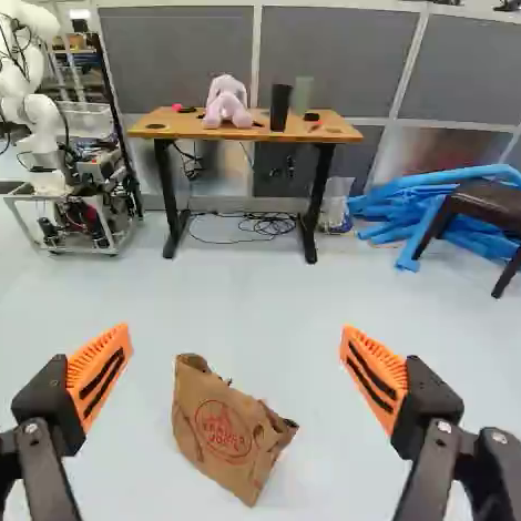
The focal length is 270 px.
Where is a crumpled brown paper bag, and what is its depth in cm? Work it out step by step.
Position in the image: (230, 432)
Edge pixels: (173, 394), (273, 465)
Apparent span = √((273 - 173)² + (465 - 394)²) = 123 px
Actual span ≈ 33.5 cm
Depth = focal length · actual span / apparent span = 270 · 33.5 / 123 = 73.5 cm
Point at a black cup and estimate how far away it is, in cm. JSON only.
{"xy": [281, 108], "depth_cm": 118.3}
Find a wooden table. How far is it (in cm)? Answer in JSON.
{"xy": [192, 129], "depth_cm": 123.7}
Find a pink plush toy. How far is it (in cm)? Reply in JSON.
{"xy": [227, 102], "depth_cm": 118.3}
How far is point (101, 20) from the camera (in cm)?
140.5
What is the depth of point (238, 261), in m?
1.618
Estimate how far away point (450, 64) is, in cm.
146.4
